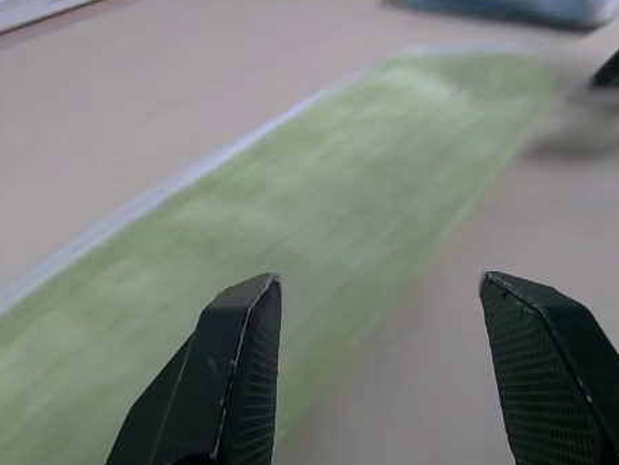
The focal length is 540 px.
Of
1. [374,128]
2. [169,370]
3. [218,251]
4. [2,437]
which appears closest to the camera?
[169,370]

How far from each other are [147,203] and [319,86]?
0.455 ft

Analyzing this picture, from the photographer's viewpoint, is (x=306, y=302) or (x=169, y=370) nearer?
(x=169, y=370)

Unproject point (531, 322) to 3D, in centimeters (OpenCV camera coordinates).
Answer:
(3.3, 1.3, 7.8)

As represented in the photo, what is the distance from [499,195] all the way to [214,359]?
7.99 inches

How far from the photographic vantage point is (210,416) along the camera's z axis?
6.2cm

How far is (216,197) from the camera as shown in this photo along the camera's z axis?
0.803ft

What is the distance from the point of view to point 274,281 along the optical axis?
0.328ft

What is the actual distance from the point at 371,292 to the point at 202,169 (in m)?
0.115

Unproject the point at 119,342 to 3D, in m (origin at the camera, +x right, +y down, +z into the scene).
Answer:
(-0.064, 0.037, 0.183)

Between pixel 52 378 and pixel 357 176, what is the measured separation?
149 millimetres

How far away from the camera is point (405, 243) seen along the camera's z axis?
219 mm

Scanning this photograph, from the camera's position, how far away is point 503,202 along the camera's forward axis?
23.9 centimetres

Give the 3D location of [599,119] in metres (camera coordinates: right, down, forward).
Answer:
(0.157, -0.061, 0.284)

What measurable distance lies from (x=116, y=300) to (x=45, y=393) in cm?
4.0

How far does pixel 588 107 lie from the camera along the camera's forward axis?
294 millimetres

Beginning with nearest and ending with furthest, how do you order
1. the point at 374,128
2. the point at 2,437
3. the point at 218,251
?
the point at 2,437
the point at 218,251
the point at 374,128

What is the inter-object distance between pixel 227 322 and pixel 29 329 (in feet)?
0.481

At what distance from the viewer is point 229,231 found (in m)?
0.223

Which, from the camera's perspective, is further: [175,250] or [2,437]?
[175,250]

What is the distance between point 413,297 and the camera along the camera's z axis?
7.86 inches

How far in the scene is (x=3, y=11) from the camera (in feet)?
1.482

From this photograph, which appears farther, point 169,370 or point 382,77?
point 382,77
